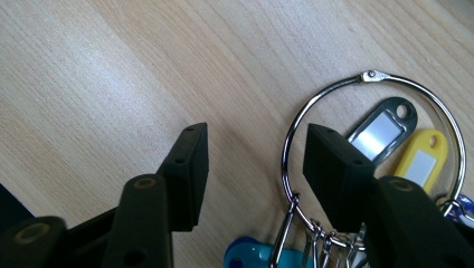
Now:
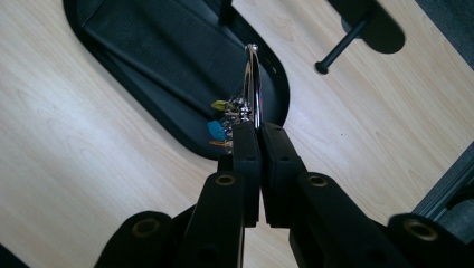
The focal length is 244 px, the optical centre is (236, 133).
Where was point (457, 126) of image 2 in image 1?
out of view
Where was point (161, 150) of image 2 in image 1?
out of view
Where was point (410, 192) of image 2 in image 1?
out of view
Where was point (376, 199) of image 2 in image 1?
out of view
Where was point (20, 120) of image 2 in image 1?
out of view
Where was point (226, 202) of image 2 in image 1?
on the gripper
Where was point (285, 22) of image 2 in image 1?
out of view
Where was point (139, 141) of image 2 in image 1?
out of view
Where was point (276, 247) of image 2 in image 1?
out of view
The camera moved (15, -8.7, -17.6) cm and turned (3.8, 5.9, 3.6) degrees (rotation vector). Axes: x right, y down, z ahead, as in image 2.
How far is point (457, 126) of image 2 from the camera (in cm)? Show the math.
In image 1: out of view, so can't triangulate
Depth ≈ 36.2 cm
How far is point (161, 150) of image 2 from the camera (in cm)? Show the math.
In image 1: out of view, so can't triangulate
Depth ≈ 30.3 cm
